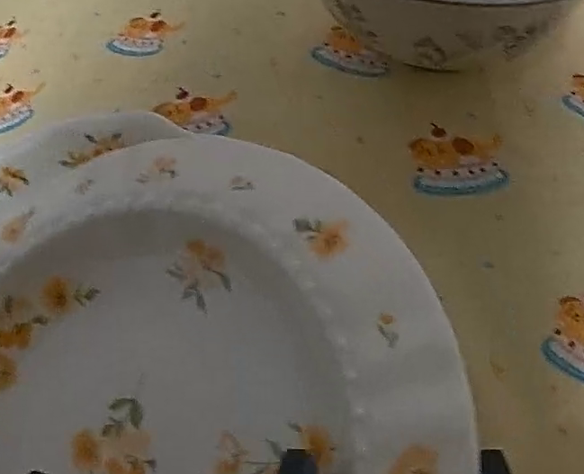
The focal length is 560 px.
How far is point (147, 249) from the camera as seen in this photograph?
0.137 meters

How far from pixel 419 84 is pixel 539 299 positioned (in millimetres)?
109

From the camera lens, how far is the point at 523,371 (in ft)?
0.555

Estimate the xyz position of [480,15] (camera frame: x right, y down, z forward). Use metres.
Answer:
(0.057, -0.074, 0.163)

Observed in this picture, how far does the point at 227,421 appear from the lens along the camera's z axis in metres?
0.123

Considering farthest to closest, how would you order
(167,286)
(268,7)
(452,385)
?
(268,7)
(167,286)
(452,385)

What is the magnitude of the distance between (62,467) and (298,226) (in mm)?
91

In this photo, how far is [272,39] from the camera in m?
0.259

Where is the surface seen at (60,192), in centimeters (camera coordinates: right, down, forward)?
(-6.4, -1.4, 14.5)

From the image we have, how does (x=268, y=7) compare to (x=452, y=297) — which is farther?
(x=268, y=7)

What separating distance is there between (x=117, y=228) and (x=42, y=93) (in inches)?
6.99

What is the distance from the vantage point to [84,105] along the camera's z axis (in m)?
0.258

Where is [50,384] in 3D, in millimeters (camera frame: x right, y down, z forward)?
(-68, 37, 139)

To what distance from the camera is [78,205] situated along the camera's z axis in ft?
0.458

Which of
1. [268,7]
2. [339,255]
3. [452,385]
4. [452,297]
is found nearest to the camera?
[452,385]

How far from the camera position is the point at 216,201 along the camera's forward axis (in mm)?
129

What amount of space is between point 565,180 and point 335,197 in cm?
12.5

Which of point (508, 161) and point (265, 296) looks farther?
point (508, 161)

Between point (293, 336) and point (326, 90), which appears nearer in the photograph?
point (293, 336)

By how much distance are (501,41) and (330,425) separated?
0.148 meters

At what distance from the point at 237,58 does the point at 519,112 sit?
0.131 metres

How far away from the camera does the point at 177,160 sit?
140 millimetres

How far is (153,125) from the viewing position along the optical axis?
18.0 cm
